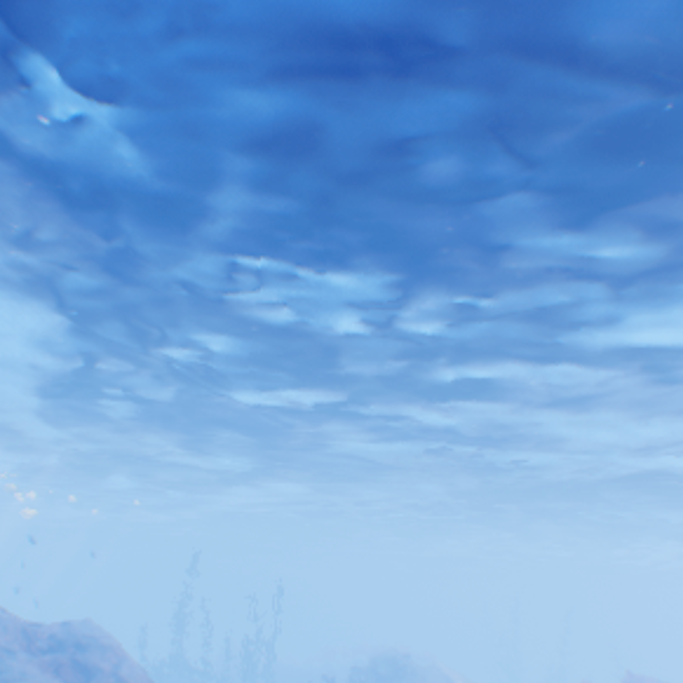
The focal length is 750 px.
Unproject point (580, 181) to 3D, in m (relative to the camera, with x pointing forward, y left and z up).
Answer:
(12.27, -3.53, 2.23)

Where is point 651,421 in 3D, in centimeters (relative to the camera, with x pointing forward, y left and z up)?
(2449, -969, -274)

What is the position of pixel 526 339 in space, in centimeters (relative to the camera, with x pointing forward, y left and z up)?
(1837, -428, -12)

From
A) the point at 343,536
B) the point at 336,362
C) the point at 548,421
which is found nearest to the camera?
the point at 336,362

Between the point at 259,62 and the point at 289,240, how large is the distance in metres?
4.53

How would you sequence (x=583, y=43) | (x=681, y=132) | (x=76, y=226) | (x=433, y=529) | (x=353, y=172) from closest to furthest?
(x=583, y=43) < (x=681, y=132) < (x=353, y=172) < (x=76, y=226) < (x=433, y=529)

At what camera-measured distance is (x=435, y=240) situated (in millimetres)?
14111

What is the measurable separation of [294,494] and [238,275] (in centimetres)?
2921

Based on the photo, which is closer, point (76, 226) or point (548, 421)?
point (76, 226)

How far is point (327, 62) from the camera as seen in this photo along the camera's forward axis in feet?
32.9

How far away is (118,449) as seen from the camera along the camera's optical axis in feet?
110

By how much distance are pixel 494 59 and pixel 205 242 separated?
6488 mm

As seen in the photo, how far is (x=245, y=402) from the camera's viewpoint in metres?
24.8

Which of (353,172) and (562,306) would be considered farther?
(562,306)

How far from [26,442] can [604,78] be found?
29.9 metres

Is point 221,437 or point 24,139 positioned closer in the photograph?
point 24,139

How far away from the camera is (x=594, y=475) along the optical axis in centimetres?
3300

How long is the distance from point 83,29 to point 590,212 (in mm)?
8043

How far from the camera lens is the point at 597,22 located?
9379 mm

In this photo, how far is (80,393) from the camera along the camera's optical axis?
2475 centimetres

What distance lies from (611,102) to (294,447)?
22308 millimetres

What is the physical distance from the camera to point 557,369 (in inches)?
799

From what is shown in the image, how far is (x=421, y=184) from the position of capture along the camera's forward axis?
12456 mm
